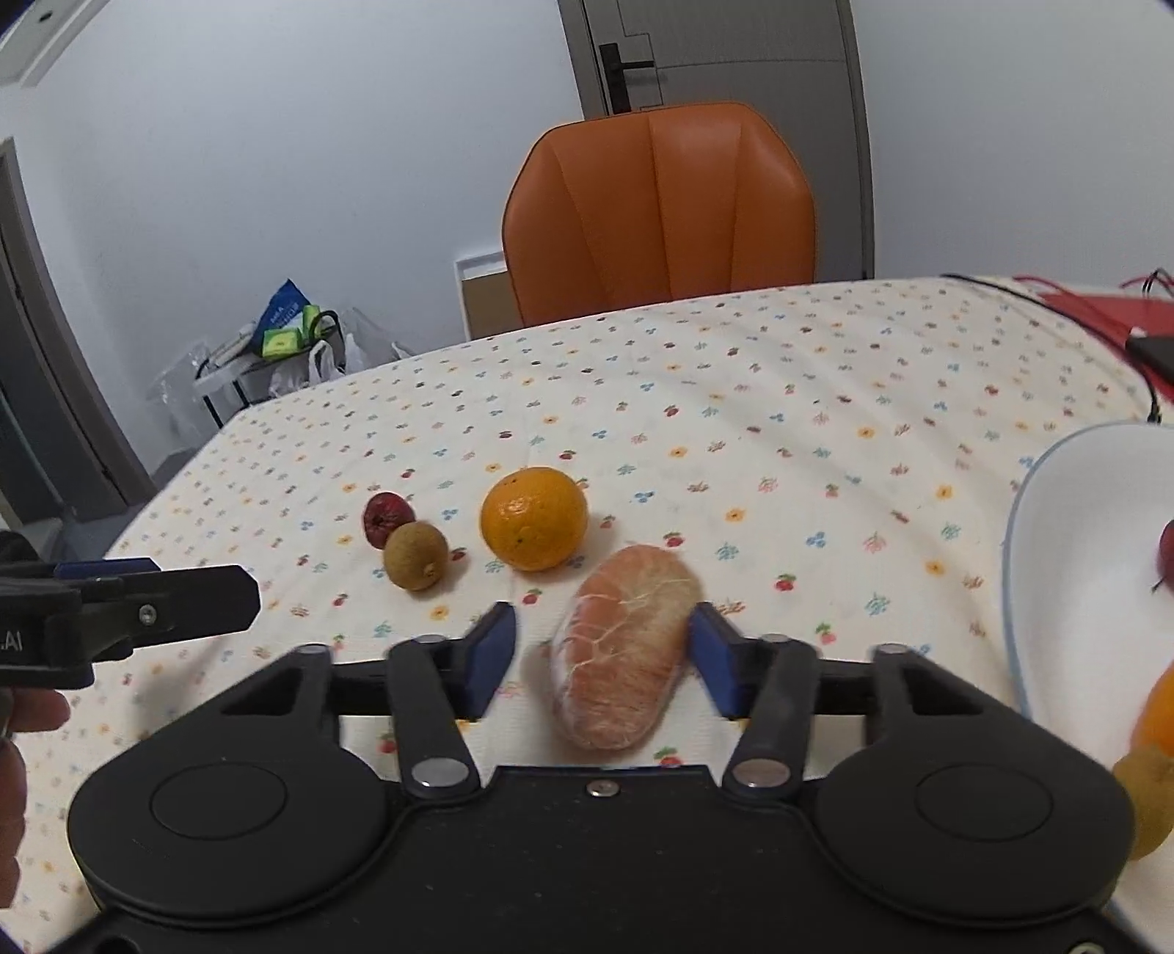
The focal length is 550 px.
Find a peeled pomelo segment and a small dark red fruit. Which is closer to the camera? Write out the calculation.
Peeled pomelo segment: pixel (617, 650), depth ≈ 12.4 cm
Small dark red fruit: pixel (385, 511), depth ≈ 22.6 cm
Depths: 12.4 < 22.6
Closer to the camera: peeled pomelo segment
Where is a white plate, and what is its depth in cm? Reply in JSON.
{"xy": [1070, 511], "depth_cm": 13.3}
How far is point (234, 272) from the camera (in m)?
1.639
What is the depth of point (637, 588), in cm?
13.6
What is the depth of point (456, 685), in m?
0.091
